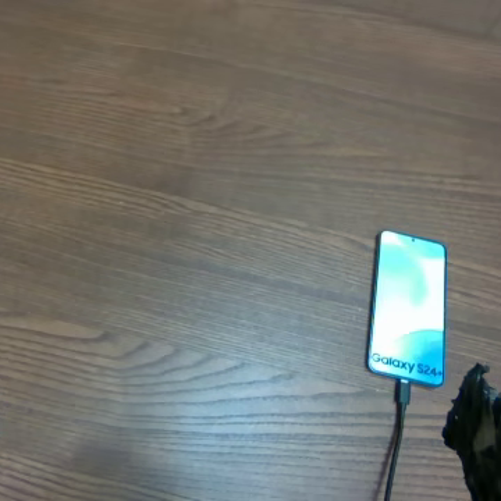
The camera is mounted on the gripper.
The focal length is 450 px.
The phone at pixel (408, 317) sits 16 inches from the gripper's fingertips.
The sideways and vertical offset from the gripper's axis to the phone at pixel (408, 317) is 8 inches right and 7 inches down.
